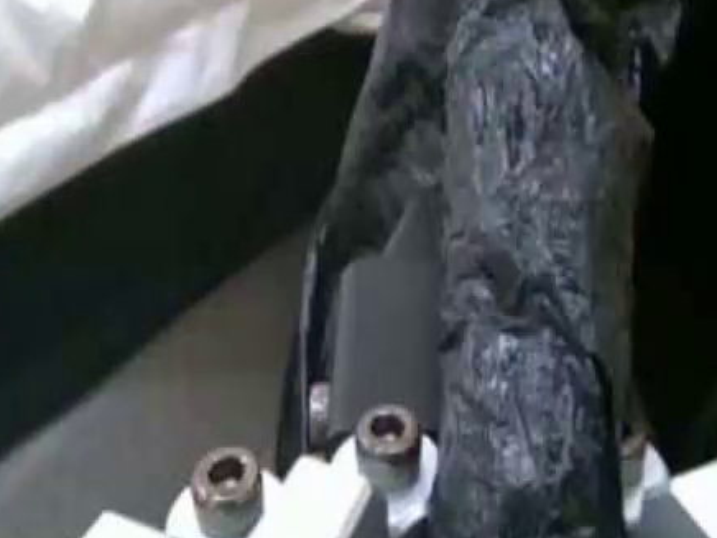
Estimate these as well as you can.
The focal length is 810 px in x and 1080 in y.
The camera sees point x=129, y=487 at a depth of fifty-seven centimetres.
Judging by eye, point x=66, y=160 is forty-three centimetres from the camera.
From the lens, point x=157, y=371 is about fifty-eight centimetres away.
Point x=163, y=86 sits forty-seven centimetres from the camera.
